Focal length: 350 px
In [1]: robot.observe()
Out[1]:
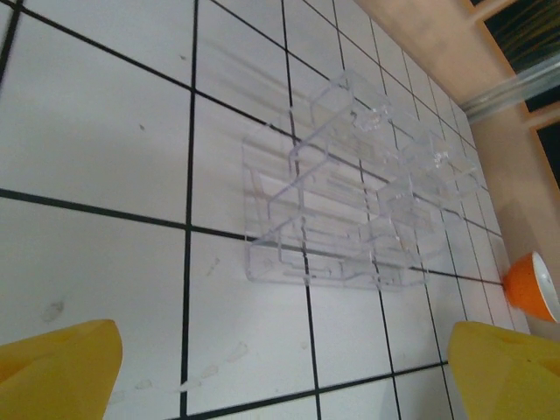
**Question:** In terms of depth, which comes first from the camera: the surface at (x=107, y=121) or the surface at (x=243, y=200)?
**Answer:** the surface at (x=107, y=121)

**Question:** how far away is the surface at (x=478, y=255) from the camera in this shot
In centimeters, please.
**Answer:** roughly 55.2cm

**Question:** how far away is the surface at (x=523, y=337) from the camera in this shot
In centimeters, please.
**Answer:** roughly 8.0cm

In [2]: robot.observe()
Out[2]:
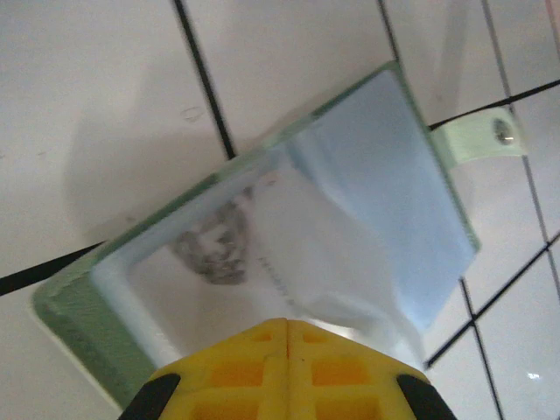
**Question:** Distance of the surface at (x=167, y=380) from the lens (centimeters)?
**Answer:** roughly 6.2cm

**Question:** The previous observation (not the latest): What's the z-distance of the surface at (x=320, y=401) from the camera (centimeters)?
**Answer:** roughly 23.3cm

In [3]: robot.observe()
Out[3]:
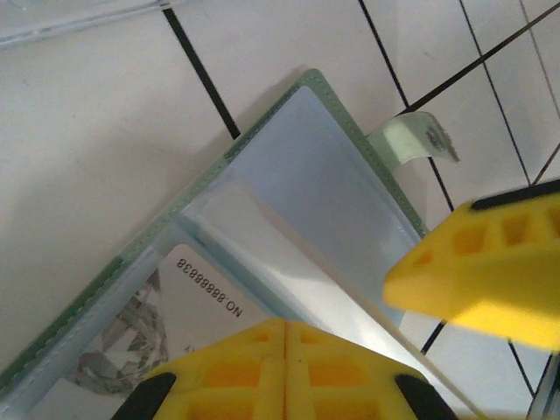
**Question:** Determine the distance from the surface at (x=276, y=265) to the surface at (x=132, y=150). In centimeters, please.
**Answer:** roughly 5.5cm

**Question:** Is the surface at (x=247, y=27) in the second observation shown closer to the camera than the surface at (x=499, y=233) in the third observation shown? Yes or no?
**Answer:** no

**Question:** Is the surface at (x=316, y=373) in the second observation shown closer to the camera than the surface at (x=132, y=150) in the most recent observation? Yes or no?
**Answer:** yes

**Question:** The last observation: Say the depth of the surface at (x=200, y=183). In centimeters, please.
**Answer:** roughly 11.2cm

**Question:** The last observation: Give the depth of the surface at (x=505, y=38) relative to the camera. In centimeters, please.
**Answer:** roughly 25.4cm

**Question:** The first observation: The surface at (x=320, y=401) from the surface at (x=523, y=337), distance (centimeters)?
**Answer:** roughly 18.5cm

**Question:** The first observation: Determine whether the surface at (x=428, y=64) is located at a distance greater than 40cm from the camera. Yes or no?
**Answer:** yes

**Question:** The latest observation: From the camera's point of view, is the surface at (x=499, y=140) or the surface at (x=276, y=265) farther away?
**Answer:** the surface at (x=499, y=140)

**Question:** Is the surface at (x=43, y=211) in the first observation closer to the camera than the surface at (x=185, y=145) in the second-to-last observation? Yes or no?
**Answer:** no

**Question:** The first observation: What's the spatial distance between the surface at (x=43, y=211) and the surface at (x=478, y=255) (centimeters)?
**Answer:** roughly 58.7cm

